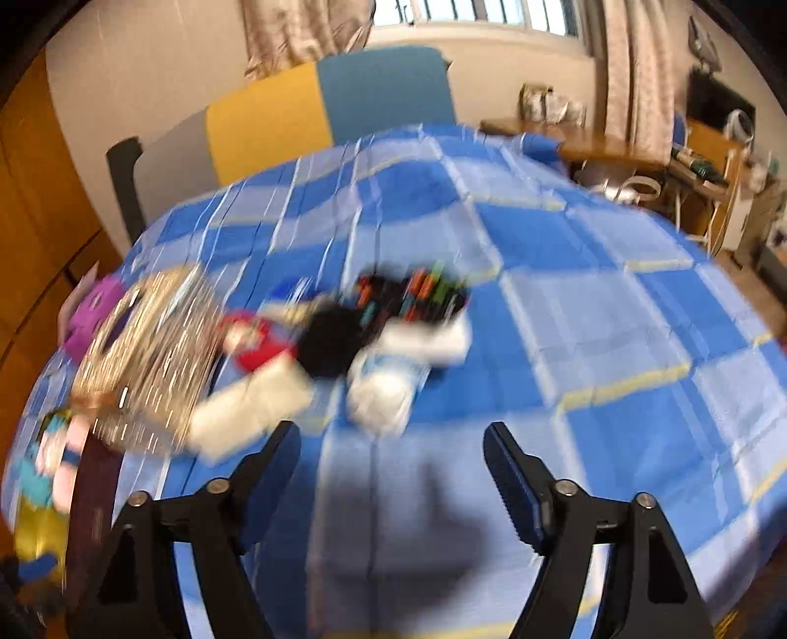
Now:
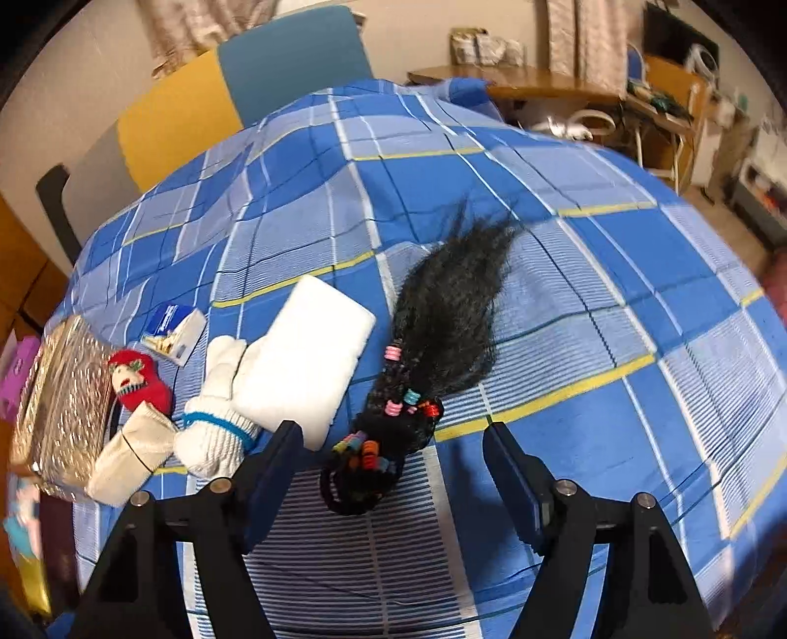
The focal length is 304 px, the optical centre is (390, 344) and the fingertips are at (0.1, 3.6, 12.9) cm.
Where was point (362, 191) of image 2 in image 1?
[479, 222]
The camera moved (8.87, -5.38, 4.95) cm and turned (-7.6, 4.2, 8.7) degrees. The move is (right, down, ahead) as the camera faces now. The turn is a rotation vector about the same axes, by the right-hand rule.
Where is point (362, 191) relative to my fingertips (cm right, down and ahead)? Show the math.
Same point in image 1: (479, 222)
Lens distortion: too large to triangulate
Estimated depth ≈ 29.6 cm
Right of the camera ≈ -3.0 cm
Down from the camera ≈ -16.4 cm
From the fingertips = (right, down, depth) - fingertips = (-3.0, -16.4, 29.6) - (0.1, 3.6, 12.9) = (-3.1, -20.0, 16.7) cm
Is that point where the fingertips would close? no
